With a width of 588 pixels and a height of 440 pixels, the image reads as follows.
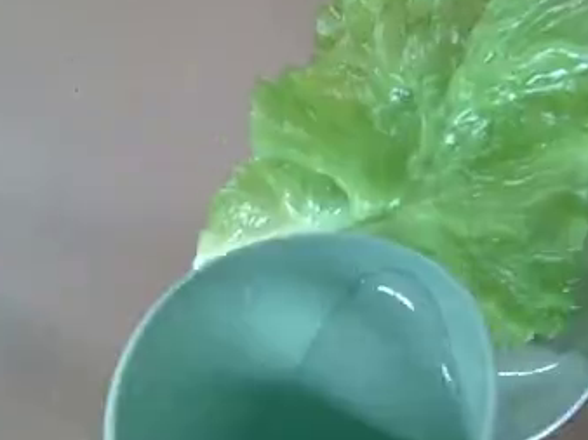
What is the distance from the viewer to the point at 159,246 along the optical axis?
1.250 ft

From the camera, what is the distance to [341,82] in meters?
0.21

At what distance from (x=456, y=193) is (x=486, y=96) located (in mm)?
30

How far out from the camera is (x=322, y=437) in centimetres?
16.7

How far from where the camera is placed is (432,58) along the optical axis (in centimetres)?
19.5

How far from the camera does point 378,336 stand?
0.15 metres

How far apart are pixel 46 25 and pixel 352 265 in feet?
1.32

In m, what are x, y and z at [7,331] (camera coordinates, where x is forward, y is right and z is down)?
(0.505, -0.203, 0.080)

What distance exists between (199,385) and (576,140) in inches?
4.35

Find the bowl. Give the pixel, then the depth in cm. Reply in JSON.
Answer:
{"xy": [585, 331], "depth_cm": 17.4}

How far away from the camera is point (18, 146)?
49.6cm

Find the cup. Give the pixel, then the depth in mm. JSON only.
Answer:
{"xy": [296, 432], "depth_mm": 166}

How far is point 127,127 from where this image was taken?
1.324 ft

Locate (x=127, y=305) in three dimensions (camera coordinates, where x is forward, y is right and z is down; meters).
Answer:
(0.401, -0.095, 0.049)

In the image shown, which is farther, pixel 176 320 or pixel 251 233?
pixel 251 233

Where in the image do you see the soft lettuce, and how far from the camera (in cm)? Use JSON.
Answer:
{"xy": [442, 133], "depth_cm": 19.4}

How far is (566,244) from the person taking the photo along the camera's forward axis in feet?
0.55

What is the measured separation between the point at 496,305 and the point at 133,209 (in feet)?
0.86

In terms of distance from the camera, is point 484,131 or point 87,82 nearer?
point 484,131

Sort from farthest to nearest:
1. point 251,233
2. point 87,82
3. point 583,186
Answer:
point 87,82 > point 251,233 > point 583,186
